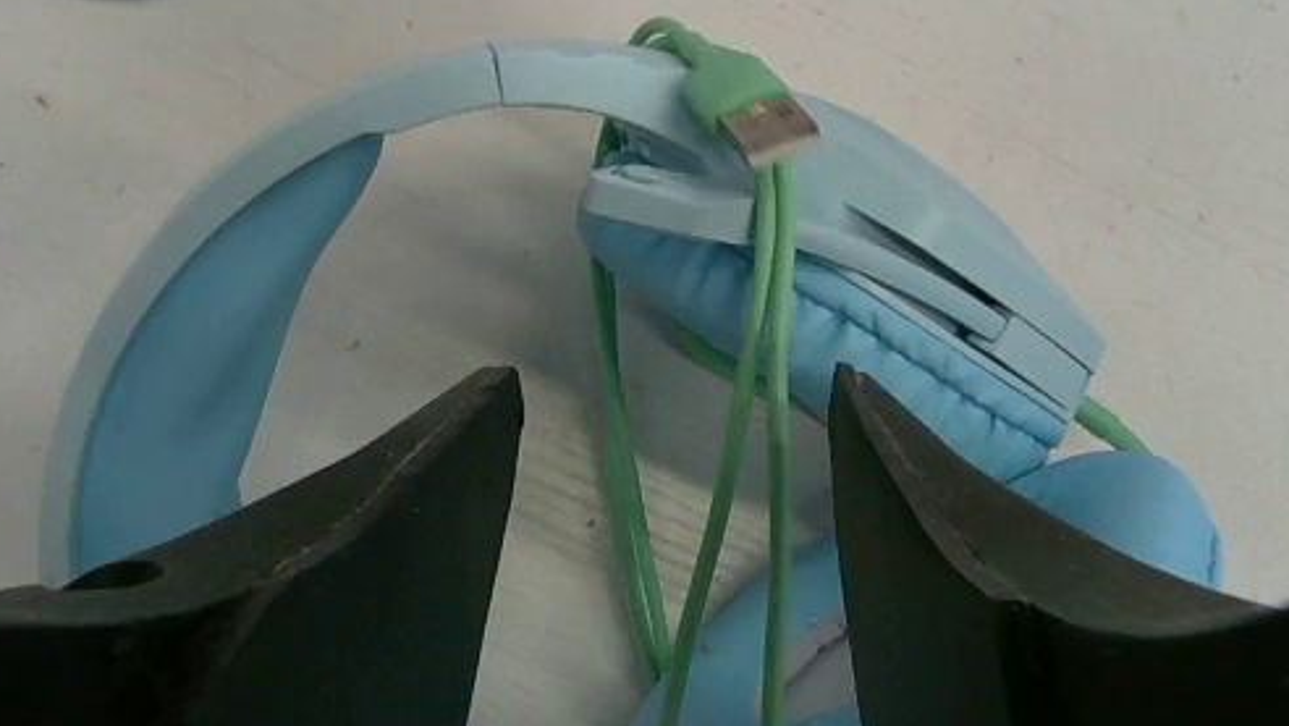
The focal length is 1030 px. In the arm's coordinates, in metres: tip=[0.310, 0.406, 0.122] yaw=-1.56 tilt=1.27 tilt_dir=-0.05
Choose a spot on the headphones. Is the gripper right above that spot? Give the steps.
Headphones: at (918, 292)
Going straight down, the gripper lands at: (600, 505)
Error right in the picture ≈ 0.046 m
Error up in the picture ≈ 0.027 m
Picture right, in the arm's axes = (cos(yaw), sin(yaw)) = (cos(-1.56), sin(-1.56)) = (0.011, -1.000)
Picture up, in the arm's axes = (-sin(yaw), cos(yaw)) = (1.000, 0.011)
Move = error right · picture right + error up · picture up = 0.046 · (0.011, -1.000) + 0.027 · (1.000, 0.011) = (0.028, -0.046) m
Target = tip + move = (0.310, 0.406) + (0.028, -0.046) = (0.338, 0.360) m
Distance to move = √(0.028² + (-0.046)²) = 0.054 m
Lined up (within 0.02 m)? 0.054 ≥ 0.02, so no
